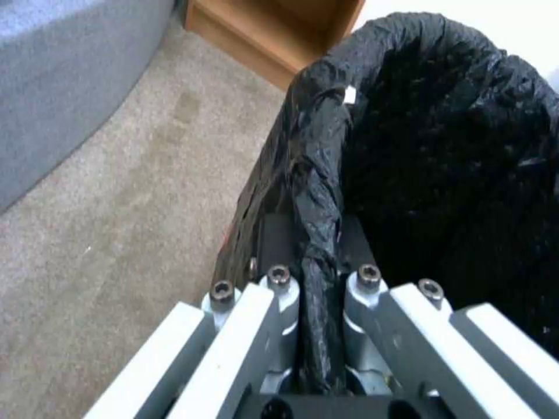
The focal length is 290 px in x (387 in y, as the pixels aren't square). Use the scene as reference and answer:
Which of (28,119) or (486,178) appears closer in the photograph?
(486,178)

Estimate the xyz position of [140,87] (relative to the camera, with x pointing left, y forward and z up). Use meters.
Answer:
(0.291, 0.589, 0.188)

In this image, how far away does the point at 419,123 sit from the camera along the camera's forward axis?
0.596 feet

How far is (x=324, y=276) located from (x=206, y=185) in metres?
0.483

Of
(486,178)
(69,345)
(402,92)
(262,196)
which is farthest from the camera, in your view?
(69,345)

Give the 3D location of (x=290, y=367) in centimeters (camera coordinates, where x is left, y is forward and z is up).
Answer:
(-0.3, 8.3, -3.5)

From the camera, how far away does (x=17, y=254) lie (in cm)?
35.2

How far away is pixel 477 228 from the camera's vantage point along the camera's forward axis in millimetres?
218

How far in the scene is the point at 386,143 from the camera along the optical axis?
0.612 ft

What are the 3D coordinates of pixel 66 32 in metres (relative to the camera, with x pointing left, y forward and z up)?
(0.265, 0.350, 0.163)

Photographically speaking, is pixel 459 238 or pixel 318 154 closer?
pixel 318 154

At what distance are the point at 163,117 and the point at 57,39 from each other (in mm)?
237

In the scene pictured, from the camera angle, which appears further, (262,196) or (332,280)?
(262,196)

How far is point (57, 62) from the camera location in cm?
35.4

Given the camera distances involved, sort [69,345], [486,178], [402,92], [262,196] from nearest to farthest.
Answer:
[262,196]
[402,92]
[486,178]
[69,345]

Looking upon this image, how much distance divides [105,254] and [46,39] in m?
0.208

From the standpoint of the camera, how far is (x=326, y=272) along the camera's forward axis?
0.274ft

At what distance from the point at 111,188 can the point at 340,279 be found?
466 millimetres

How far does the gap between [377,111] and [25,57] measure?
1.236 feet

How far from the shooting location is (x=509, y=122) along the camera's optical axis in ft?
0.577

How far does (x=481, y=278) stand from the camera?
22.2 centimetres

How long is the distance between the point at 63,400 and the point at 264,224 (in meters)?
0.339

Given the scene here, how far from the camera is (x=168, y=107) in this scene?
59.5 centimetres
